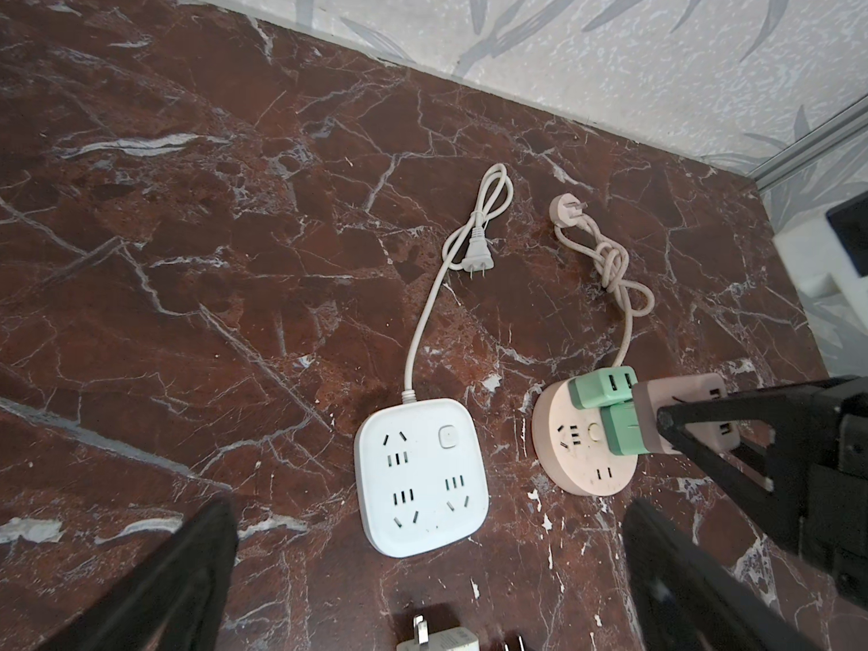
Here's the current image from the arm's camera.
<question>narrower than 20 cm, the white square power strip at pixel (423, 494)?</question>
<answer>Yes</answer>
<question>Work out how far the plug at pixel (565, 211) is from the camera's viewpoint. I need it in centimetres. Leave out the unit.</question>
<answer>45.6</answer>
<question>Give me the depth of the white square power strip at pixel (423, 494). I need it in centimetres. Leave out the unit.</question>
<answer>29.0</answer>
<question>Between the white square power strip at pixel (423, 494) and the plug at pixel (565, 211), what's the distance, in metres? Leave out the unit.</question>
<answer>0.330</answer>
